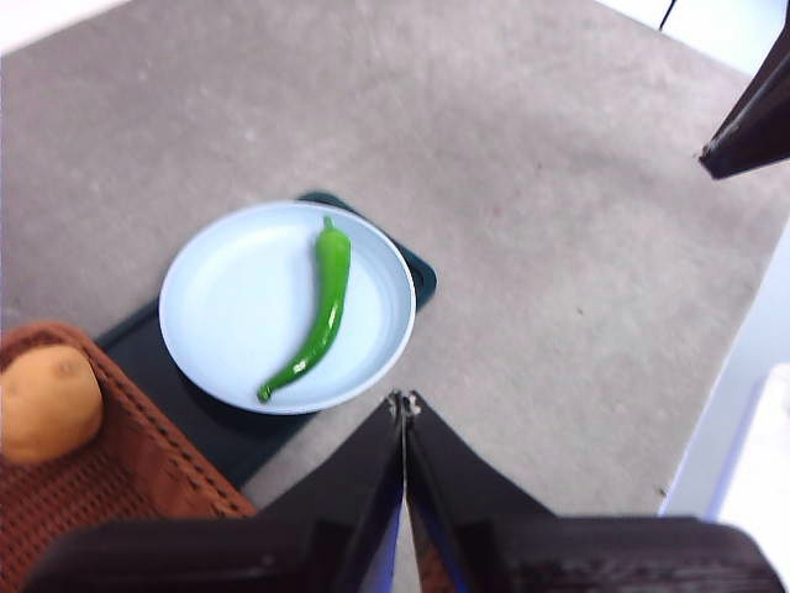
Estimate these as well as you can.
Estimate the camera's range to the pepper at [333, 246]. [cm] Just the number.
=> 49.4
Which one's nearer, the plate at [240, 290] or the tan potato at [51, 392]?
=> tan potato
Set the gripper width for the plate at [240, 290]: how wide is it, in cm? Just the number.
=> 20.0
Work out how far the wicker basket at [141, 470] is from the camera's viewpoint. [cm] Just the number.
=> 37.3
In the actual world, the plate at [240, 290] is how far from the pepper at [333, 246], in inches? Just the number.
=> 3.5
